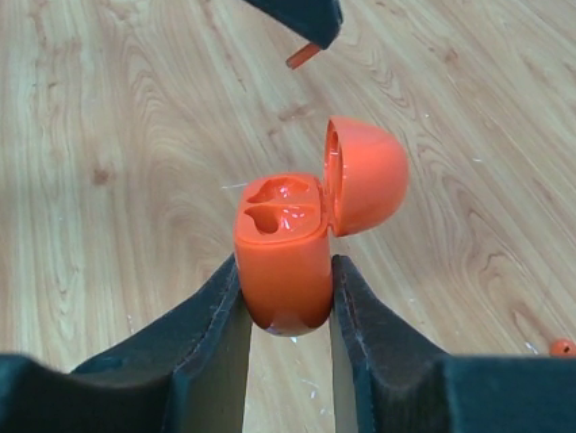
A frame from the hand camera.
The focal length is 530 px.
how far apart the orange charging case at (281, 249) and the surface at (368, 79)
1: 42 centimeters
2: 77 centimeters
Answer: 1
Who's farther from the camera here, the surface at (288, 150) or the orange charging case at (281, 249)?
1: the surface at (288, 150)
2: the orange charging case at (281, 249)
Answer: 1
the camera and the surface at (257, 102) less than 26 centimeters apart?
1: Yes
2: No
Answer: 2
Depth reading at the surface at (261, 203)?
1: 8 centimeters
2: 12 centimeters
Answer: 2
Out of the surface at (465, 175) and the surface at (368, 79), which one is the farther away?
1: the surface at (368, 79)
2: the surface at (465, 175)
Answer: 1
